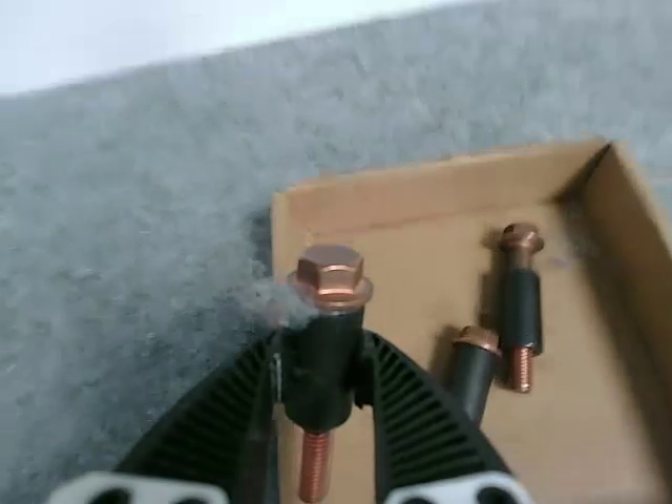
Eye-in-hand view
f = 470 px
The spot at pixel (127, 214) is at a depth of 11 inches.
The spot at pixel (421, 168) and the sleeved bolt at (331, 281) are 4 inches apart.
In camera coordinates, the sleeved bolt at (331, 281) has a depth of 4 inches.
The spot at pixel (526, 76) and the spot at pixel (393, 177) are 5 inches apart.
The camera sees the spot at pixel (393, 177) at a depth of 8 inches.
